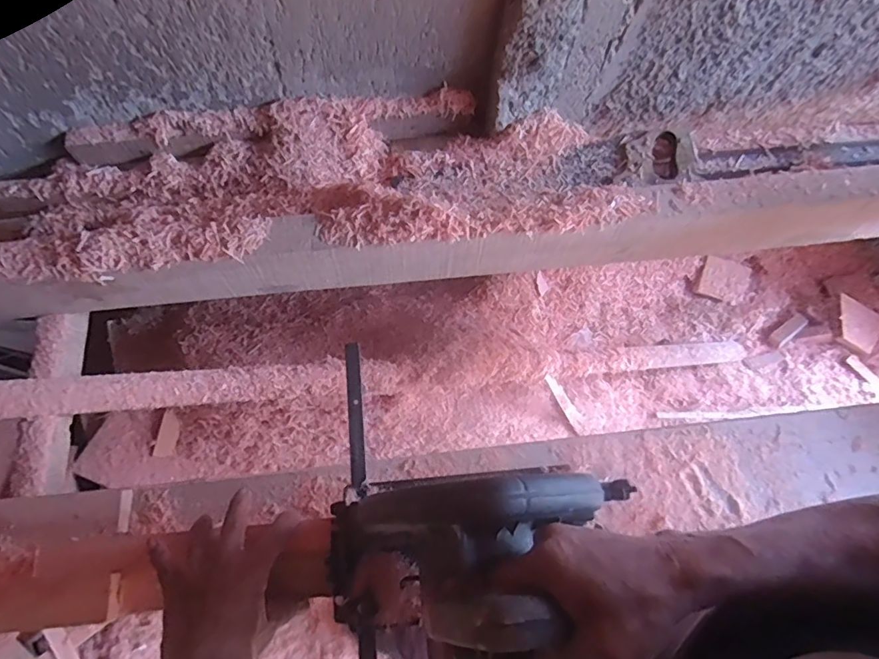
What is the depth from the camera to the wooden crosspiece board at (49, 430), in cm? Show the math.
Edge pixels: (60, 313), (38, 495)
Actual size parallel to the image plane ≈ 27.9 cm
Size in pixels = √((60 − 38)² + (495 − 313)²) = 183 px
Focal length ≈ 510 px
Distance = focal length × actual size ÷ size in pixels = 510 × 27.9 ÷ 183 = 77.8 cm
